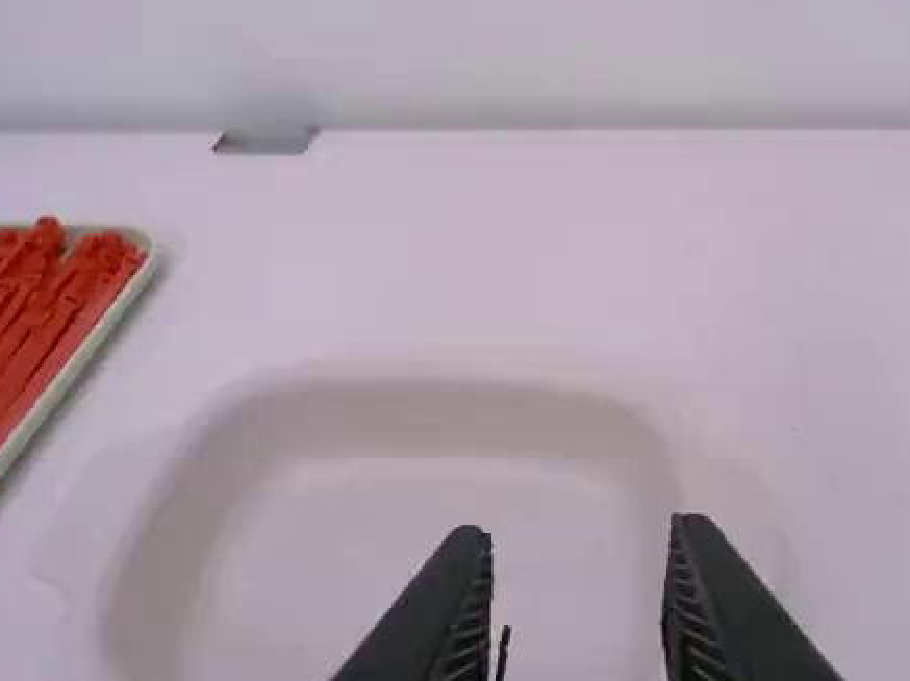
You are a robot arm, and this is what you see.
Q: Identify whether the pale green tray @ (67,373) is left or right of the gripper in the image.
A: left
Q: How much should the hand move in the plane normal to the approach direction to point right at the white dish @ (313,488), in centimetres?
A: left by 10.6 cm, then down by 14.7 cm
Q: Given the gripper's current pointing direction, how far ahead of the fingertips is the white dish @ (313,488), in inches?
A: 7.1 in
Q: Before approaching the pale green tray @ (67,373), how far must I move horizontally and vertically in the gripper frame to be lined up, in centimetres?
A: left by 23.0 cm, then down by 12.8 cm
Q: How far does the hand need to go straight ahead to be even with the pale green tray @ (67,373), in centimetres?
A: 23.4 cm
